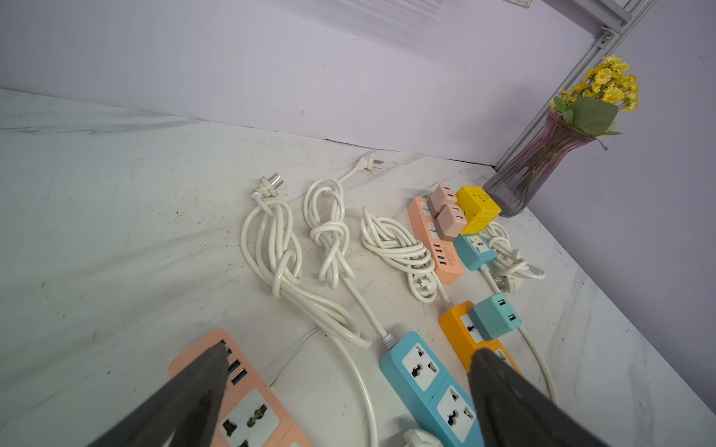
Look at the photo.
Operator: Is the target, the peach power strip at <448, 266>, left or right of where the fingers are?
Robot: Right
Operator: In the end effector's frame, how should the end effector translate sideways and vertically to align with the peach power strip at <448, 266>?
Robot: 15.0 cm right, 14.8 cm down
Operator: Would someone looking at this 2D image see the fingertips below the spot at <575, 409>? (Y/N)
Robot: N
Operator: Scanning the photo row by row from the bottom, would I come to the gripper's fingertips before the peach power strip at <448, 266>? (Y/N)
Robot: Y
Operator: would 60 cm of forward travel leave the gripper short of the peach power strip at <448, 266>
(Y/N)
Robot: N
